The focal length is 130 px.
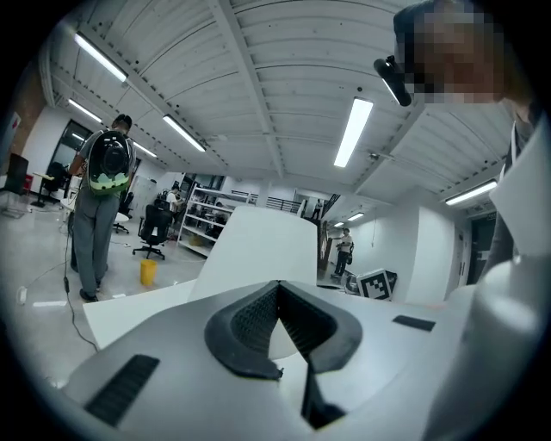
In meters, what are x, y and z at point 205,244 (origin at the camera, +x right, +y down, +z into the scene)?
(-2.279, 0.820, 3.858)

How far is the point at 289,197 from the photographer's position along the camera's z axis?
5733 millimetres

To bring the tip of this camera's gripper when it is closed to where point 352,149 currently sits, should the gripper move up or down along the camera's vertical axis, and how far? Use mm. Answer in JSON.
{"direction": "up", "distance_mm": 1015}

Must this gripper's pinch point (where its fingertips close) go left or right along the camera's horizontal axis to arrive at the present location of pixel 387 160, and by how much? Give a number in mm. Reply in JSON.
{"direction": "right", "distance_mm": 1862}

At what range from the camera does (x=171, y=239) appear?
3.609 meters

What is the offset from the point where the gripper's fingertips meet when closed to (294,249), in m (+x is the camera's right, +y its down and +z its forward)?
(0.017, -0.014, 0.055)

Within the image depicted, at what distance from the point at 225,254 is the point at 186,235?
5045mm

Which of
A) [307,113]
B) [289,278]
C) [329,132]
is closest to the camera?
[289,278]

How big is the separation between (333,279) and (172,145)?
263.58 inches

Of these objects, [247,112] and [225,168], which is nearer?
[247,112]

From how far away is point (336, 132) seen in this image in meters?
1.776

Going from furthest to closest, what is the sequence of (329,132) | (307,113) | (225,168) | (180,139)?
(225,168)
(180,139)
(329,132)
(307,113)

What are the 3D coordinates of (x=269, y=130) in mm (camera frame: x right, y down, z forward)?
(-102, -1541, 1999)

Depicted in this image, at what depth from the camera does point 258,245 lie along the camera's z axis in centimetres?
15.9

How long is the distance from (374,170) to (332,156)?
87.7 centimetres

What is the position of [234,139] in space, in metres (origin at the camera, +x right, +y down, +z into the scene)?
(-0.941, -1.831, 2.623)

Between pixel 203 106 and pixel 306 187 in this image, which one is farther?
pixel 306 187

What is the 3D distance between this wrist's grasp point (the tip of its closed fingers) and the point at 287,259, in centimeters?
4.7

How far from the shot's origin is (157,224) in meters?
1.934

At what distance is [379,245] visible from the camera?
3.180 meters

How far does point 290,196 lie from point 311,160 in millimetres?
2972

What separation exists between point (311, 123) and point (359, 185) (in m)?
1.908

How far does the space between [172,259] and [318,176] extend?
4.142 meters

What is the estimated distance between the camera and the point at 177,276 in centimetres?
185.9

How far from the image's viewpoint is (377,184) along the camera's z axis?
2609 millimetres

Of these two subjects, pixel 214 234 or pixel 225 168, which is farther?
pixel 225 168

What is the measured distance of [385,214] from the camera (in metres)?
3.195
